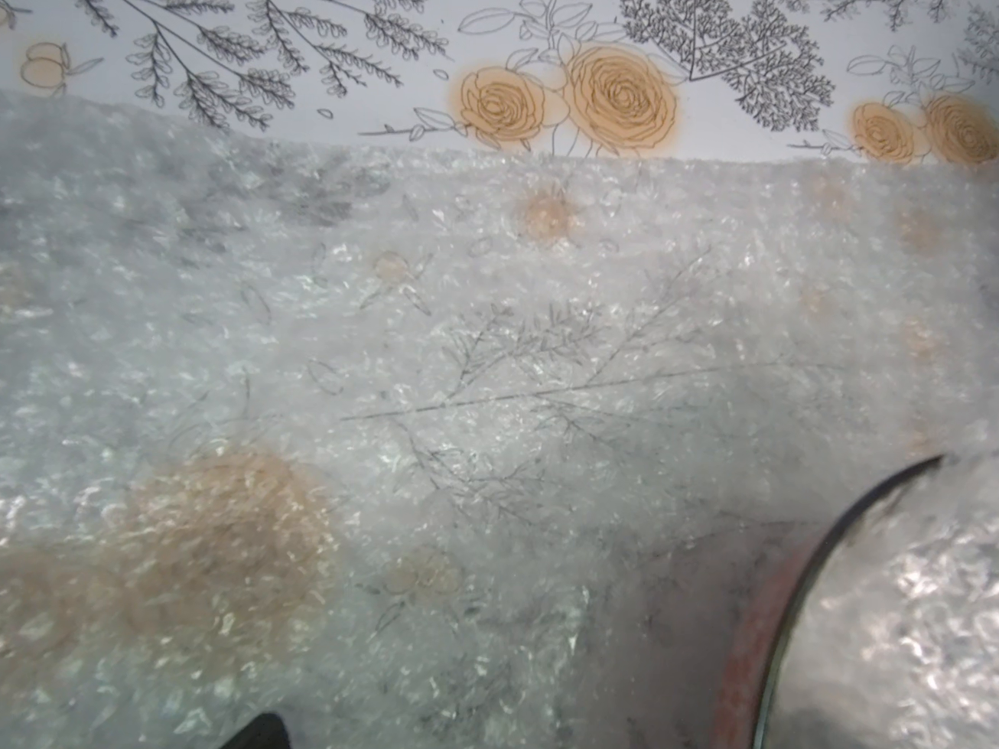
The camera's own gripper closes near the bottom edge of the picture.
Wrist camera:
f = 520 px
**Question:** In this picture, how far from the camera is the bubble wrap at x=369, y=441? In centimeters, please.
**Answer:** 12.6

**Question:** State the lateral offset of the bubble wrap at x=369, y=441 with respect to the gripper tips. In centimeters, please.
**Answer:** left: 4.0

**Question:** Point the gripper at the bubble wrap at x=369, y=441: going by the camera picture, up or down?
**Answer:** up

